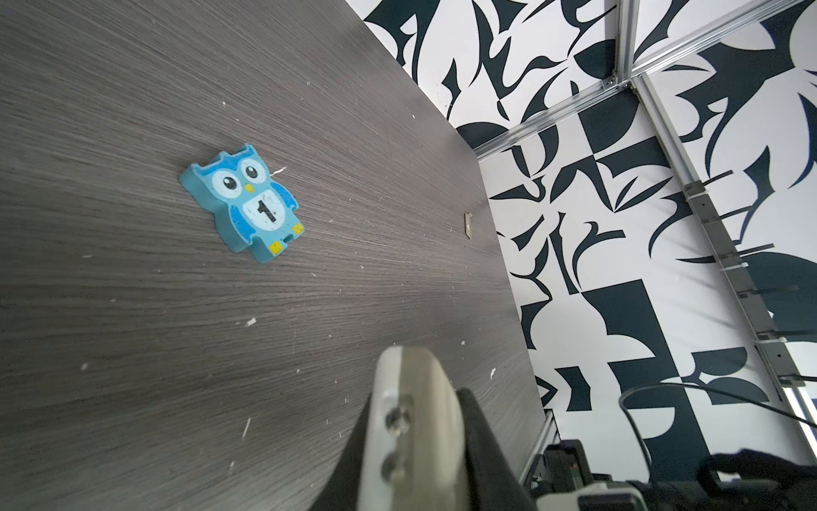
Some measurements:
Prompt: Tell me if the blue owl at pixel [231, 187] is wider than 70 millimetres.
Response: no

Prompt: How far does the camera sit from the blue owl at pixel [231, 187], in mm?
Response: Somewhere near 184 millimetres.

